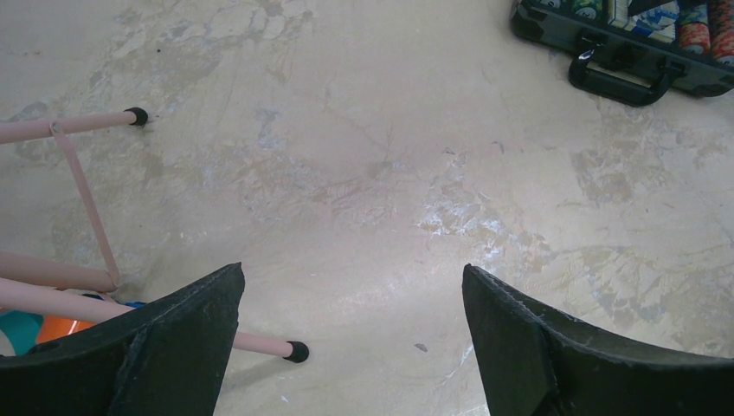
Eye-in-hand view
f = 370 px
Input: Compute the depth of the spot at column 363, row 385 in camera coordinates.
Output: That's 376 millimeters.
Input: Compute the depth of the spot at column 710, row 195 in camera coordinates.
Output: That's 505 millimeters.
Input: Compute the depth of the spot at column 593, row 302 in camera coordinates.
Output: That's 435 millimeters.
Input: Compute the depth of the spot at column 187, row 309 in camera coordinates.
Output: That's 100 millimeters.
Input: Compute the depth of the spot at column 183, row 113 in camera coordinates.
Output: That's 442 millimeters.
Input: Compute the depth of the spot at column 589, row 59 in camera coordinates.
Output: That's 507 millimeters.
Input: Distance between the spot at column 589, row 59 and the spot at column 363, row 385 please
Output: Roughly 510 millimeters in a straight line.
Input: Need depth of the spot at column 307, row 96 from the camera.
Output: 472 millimeters from the camera.
